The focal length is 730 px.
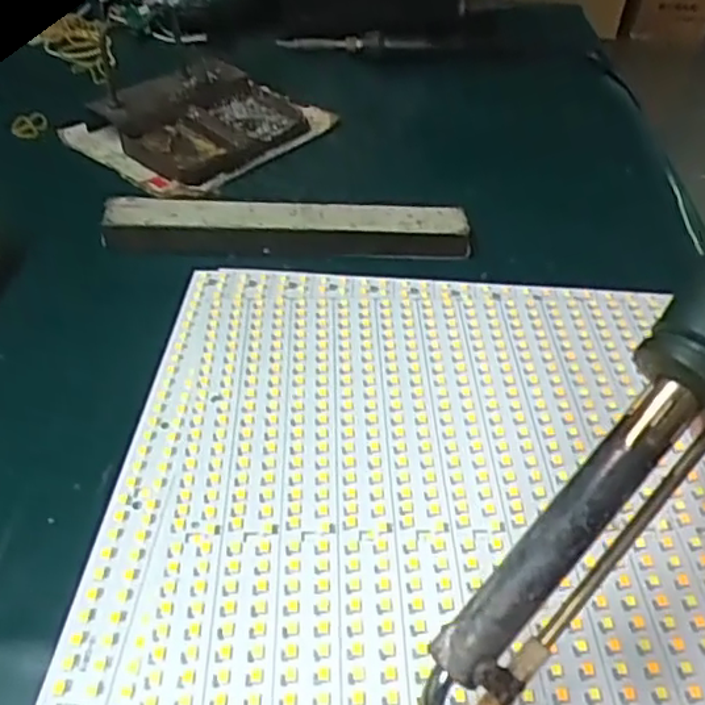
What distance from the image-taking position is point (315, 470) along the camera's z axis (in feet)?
0.82

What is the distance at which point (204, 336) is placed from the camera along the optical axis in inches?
11.85

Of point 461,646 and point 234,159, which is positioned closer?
point 461,646

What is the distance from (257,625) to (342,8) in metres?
0.51

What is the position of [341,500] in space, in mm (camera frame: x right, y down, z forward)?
(-4, 49, 242)

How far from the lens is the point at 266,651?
0.669 feet

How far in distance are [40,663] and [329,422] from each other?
12.2cm

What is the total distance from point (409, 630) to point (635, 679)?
63mm

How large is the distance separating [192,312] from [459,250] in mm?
163

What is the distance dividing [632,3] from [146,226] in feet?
8.72

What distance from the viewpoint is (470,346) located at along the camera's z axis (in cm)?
30.0

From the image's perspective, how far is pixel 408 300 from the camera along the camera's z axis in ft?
1.05

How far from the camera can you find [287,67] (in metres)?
0.61

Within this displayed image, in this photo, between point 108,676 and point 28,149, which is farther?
point 28,149

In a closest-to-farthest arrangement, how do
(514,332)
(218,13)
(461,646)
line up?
(461,646), (514,332), (218,13)

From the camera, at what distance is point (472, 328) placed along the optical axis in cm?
30.7

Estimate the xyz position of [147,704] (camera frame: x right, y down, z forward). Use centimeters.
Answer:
(-5.4, 9.2, 19.3)

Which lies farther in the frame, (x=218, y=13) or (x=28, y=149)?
(x=218, y=13)

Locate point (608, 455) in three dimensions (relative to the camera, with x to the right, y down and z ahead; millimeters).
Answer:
(59, 24, 169)

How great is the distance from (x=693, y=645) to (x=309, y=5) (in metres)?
0.53

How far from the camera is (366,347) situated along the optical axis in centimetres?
29.8

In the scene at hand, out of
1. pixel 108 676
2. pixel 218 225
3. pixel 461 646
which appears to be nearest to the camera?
pixel 461 646

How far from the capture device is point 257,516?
0.24m
